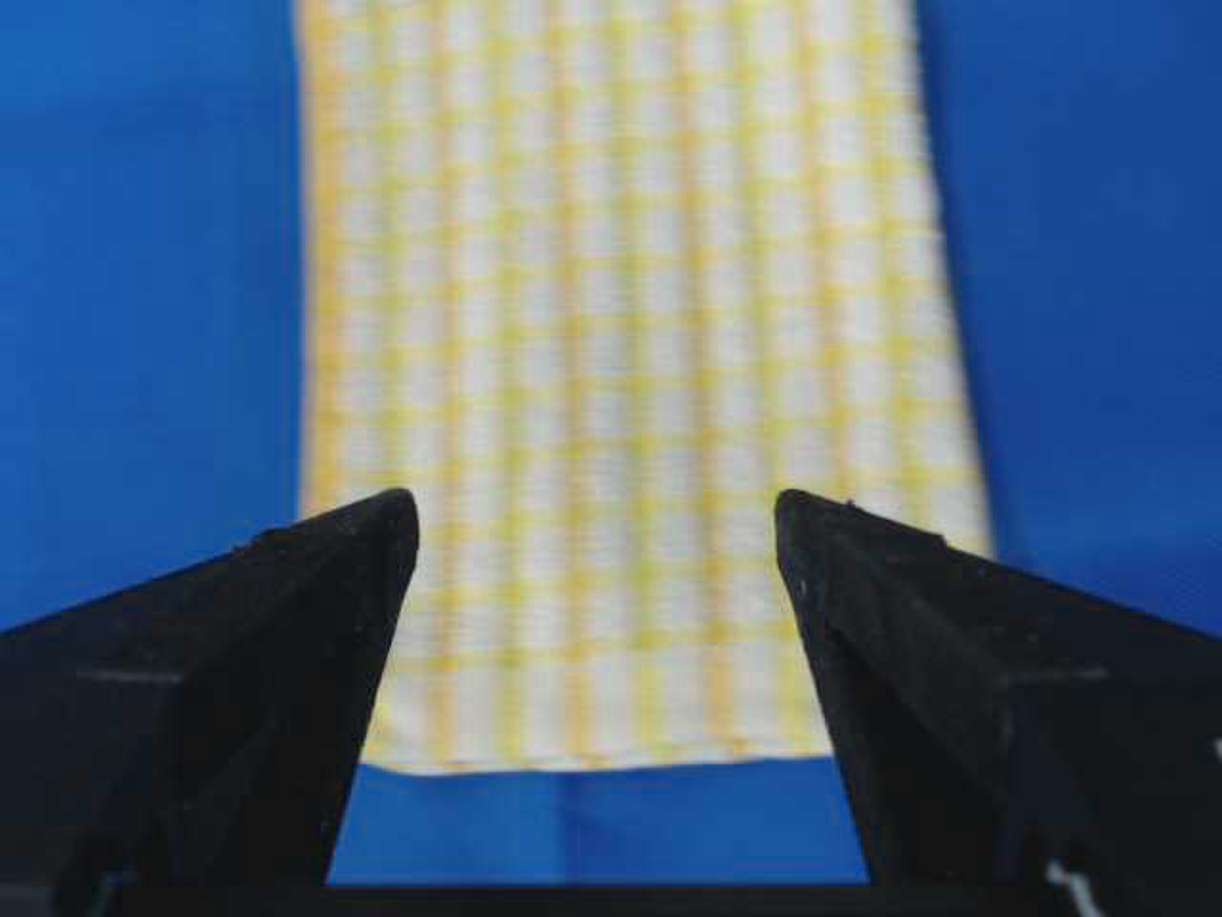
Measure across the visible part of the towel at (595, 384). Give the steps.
Actual size ≈ 13.9 cm
Edge pixels: (309, 387), (962, 382)
Size in pixels = √((962 - 309)² + (387 - 382)²) = 653 px
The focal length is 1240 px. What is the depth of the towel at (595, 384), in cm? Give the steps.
Distance from the camera = focal length · actual size / size in pixels = 1240 · 13.9 / 653 = 26.4 cm
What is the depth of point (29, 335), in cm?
29.0
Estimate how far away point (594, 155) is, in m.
0.27
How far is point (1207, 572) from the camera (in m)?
0.23
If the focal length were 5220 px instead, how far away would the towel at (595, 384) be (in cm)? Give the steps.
Distance from the camera = focal length · actual size / size in pixels = 5220 · 13.9 / 653 = 111.1 cm
